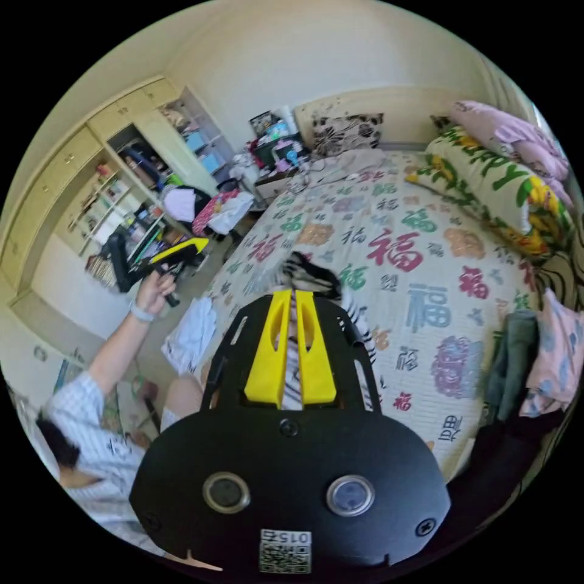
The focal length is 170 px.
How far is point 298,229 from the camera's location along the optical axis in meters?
0.830

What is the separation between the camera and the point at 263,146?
1.310 m

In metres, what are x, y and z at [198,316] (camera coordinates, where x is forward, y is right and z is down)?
(0.683, -0.409, 0.091)

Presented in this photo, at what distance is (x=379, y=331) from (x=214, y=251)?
7.521 feet

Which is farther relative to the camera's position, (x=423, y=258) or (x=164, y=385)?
(x=164, y=385)

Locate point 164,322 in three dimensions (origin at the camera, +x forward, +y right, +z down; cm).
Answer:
(187.6, -168.1, 34.7)

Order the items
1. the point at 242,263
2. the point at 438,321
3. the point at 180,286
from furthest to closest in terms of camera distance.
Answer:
the point at 180,286, the point at 242,263, the point at 438,321

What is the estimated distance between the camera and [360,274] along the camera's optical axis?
0.541m

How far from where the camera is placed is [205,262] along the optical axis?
211.3 cm

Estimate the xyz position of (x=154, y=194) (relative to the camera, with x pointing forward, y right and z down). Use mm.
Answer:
(1498, -1717, -1268)

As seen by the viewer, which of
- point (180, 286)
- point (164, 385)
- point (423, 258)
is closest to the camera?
point (423, 258)

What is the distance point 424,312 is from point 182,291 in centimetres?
248.3

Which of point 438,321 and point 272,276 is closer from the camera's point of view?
point 438,321

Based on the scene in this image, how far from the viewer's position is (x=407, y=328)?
392 mm

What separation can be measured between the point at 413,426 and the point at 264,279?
0.718 m

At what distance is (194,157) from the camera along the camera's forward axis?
161.7cm

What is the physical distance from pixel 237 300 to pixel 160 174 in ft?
7.326

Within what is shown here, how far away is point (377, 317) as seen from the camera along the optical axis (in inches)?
17.54

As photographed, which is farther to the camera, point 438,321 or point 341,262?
point 341,262

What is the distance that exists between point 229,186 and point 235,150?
856 millimetres

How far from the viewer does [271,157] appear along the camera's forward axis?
139.1 centimetres

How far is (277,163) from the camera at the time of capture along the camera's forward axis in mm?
1396

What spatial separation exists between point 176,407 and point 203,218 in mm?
1433
